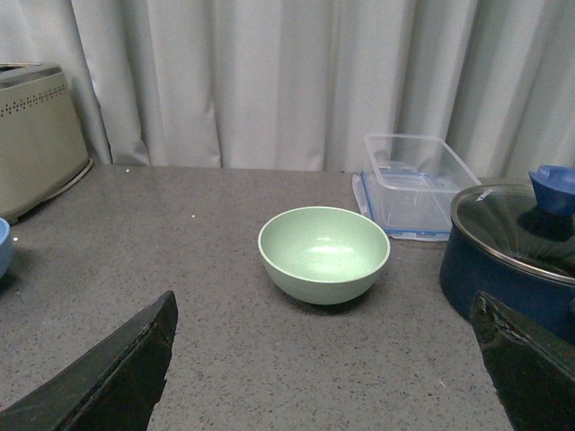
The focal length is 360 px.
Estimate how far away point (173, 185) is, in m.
0.621
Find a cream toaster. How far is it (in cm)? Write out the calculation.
Location: (42, 145)
Edges: (45, 64), (45, 199)
Apparent size = 199 - 64 = 135 px
Actual size ≈ 21.1 cm
Depth = focal length × actual size / apparent size = 360 × 21.1 / 135 = 56.3 cm
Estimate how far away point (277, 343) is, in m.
0.327
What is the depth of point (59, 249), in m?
0.458
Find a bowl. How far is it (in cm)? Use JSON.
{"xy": [324, 253], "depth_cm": 42.7}
